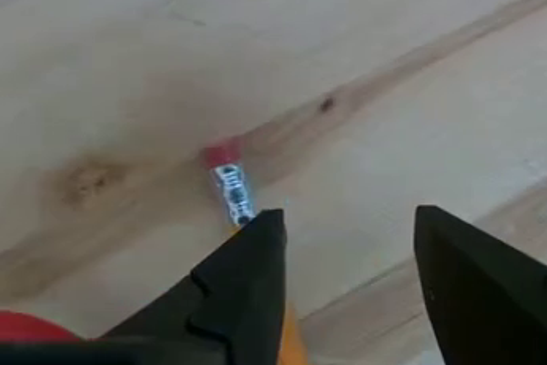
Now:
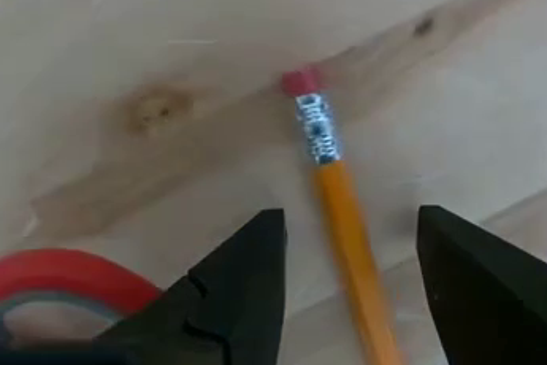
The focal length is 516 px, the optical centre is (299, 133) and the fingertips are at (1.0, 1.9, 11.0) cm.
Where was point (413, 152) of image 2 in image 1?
[319, 210]
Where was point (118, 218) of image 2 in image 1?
[54, 280]
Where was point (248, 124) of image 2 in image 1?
[174, 192]
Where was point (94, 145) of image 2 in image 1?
[31, 214]
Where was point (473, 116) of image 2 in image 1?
[370, 178]
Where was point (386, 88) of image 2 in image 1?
[294, 157]
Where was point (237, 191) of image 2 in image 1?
[164, 253]
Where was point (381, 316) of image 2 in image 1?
[300, 358]
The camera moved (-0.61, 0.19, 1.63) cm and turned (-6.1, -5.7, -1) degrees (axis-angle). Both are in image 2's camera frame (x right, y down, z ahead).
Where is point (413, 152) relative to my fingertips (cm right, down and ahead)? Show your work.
In image 1: (319, 210)
Lens distortion: small
Corrected for the turn = (319, 210) rotated by (6.1, 5.7, 1) degrees = (369, 156)
Parallax in x = 369 - 413 = -44 px
Pixels from centre = 369 - 299 = 70 px
Depth = (focal length * move right - pixels from centre * move ahead) / parallax = (516 * (-0.61) - 70 * 1.63) / (-44) = (-314.76 - 114.1) / (-44) = -428.86 / (-44) = 9.7 cm
Right of the camera = (x - centre x) * depth / focal length = (413 - 299) * 9.7 / 516 = 2.1 cm
Down from the camera = (y - centre y) * depth / focal length = (152 - 133) * 9.7 / 516 = 0.4 cm
From the fingertips = (right, down, depth) - fingertips = (2.1, 0.4, 9.7) - (1.0, 1.9, 11.0) = (1.1, -1.5, -1.3) cm
Between the fingers? no
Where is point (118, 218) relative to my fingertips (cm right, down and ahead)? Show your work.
In image 1: (54, 280)
Lens distortion: small
Corrected for the turn = (54, 280) rotated by (6.1, 5.7, 1) degrees = (117, 214)
Parallax in y = 214 - 218 = -4 px, too small to triangulate
Estimated depth: about 10.3 cm
Right of the camera = (x - centre x) * depth / focal length = (118 - 299) * 10.3 / 516 = -3.6 cm
Down from the camera = (y - centre y) * depth / focal length = (218 - 133) * 10.3 / 516 = 1.7 cm
From the fingertips = (right, down, depth) - fingertips = (-3.6, 1.7, 10.3) - (1.0, 1.9, 11.0) = (-4.6, -0.2, -0.7) cm
Between the fingers? maybe
